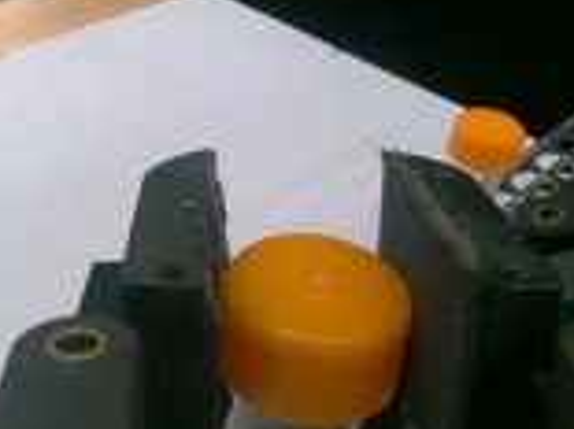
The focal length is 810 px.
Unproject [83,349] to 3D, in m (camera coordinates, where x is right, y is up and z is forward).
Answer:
(-0.019, -0.012, 0.072)

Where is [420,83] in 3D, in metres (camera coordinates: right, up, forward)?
(0.203, 0.203, 1.260)

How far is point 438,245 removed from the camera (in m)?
0.09

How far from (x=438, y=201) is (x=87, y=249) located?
11.39 inches

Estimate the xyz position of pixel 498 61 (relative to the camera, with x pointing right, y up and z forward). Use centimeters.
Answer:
(29.2, 21.5, 115.2)

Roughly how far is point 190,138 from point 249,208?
0.07 metres

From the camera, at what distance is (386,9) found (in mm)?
1252

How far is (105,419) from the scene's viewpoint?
62mm

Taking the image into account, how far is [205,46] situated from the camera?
1.803ft

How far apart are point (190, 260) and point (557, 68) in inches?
43.27

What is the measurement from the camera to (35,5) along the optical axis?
23.79 inches

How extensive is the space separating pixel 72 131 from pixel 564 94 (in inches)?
32.77

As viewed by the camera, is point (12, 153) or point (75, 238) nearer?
point (75, 238)

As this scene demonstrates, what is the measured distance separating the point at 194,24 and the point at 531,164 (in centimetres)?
31.1

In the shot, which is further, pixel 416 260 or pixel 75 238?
pixel 75 238

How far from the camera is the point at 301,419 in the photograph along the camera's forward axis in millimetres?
90

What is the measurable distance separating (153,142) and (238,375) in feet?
1.20

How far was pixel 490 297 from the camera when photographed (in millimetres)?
77

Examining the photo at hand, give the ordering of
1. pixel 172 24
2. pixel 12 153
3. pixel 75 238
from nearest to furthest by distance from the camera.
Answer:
pixel 75 238, pixel 12 153, pixel 172 24

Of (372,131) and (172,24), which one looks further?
(172,24)

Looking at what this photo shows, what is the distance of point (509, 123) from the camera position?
0.25 m

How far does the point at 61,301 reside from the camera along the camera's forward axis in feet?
1.09

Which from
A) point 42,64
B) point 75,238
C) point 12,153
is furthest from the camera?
point 42,64
